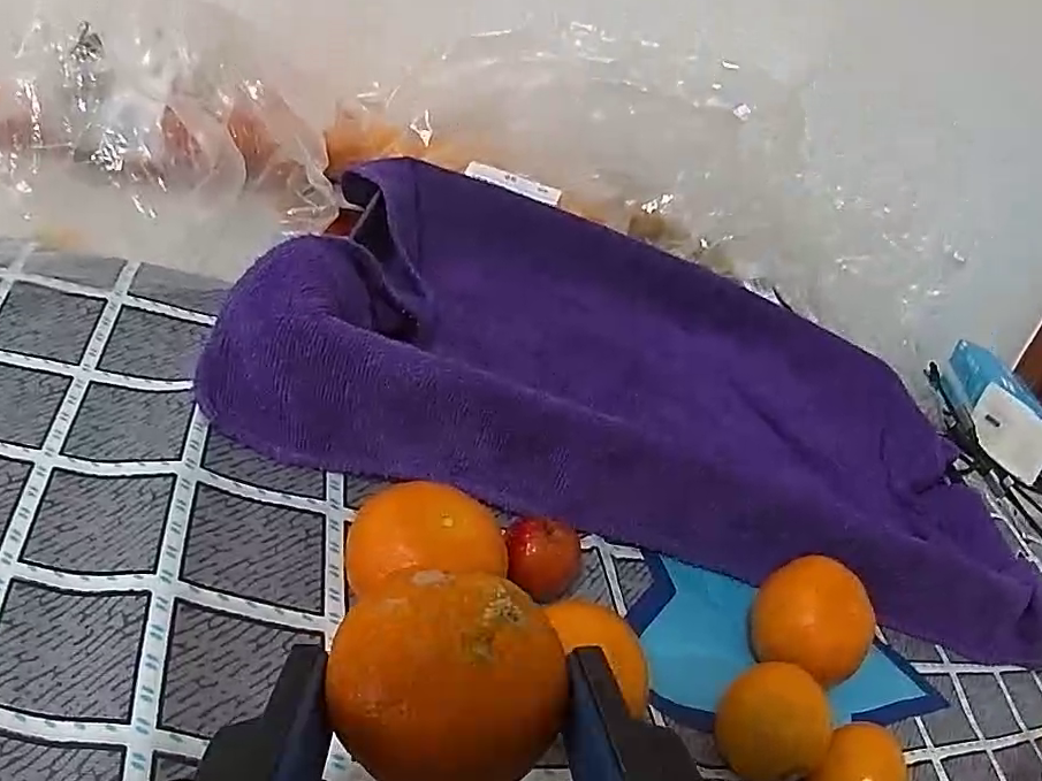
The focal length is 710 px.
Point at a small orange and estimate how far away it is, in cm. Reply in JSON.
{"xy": [421, 523], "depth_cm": 16.6}
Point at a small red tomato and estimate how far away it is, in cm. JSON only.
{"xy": [544, 550], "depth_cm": 18.8}
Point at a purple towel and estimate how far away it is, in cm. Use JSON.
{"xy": [492, 343], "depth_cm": 28.7}
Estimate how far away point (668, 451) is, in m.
0.208
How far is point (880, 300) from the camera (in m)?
0.456
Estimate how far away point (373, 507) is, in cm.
17.0
